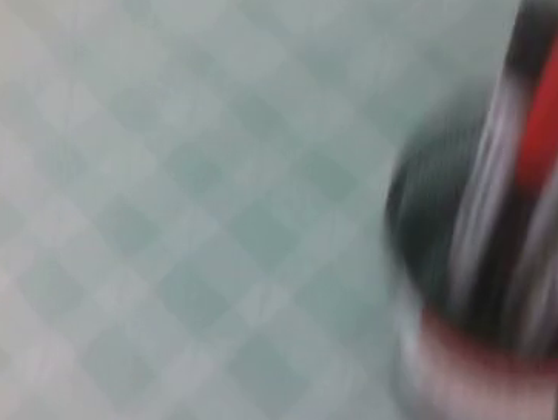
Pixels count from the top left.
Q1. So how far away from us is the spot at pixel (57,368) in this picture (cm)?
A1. approximately 39.9 cm

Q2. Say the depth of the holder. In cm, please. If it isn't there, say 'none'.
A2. approximately 30.4 cm

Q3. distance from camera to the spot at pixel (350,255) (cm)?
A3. approximately 41.7 cm

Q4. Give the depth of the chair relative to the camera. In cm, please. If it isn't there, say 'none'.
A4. none

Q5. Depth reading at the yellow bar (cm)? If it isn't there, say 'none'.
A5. none

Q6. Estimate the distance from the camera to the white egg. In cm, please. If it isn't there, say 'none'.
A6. none

